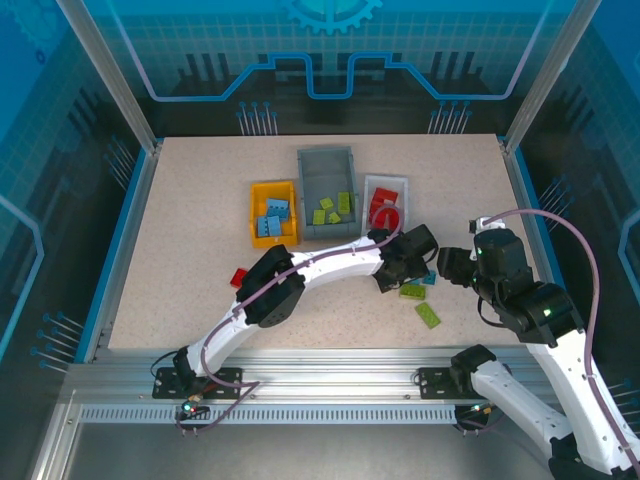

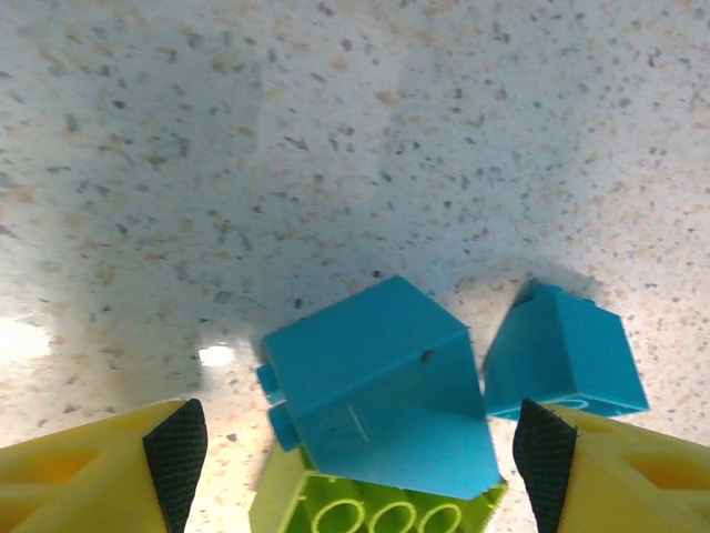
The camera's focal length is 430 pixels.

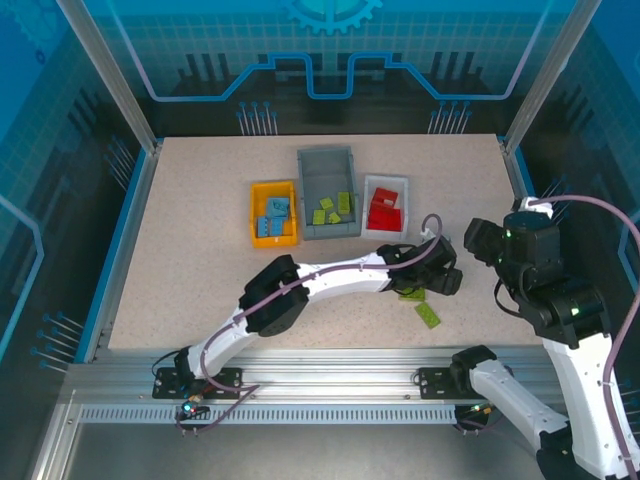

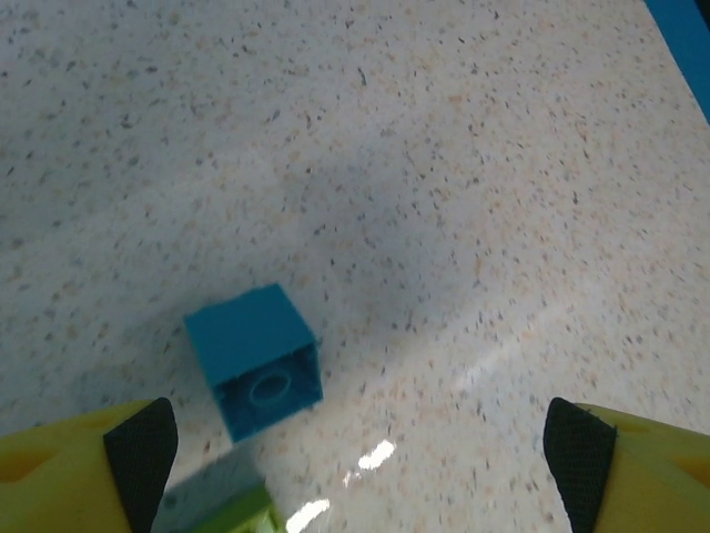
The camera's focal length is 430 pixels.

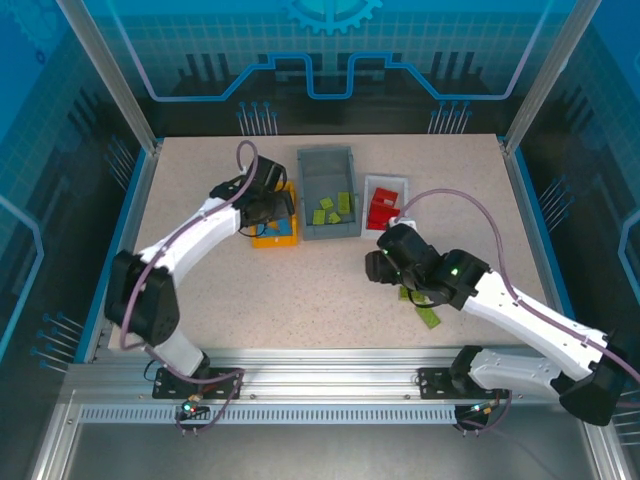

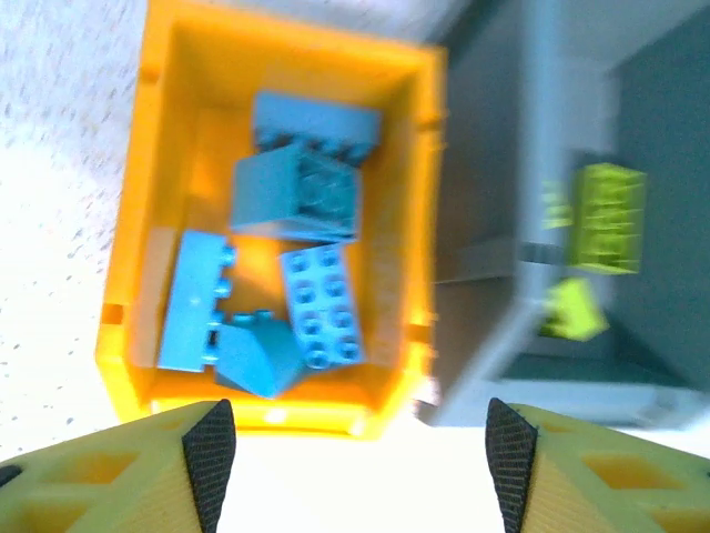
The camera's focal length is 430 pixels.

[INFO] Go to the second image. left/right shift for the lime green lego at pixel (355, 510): left by 0.001 m
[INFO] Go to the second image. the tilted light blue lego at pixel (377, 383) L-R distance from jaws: right by 0.003 m
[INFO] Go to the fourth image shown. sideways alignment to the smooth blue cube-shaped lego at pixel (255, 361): left by 0.029 m
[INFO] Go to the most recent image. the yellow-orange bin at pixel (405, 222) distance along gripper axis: 0.104 m
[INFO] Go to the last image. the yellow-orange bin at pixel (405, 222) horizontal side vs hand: right
